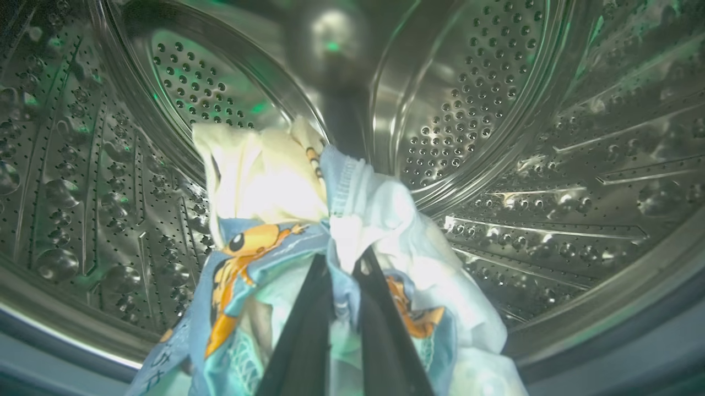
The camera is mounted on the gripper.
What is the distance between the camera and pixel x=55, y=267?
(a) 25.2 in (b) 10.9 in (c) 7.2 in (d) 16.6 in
(c) 7.2 in
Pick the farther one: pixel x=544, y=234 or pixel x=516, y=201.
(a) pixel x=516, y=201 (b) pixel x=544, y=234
(a) pixel x=516, y=201
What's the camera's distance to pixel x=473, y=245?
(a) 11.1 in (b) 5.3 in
(a) 11.1 in
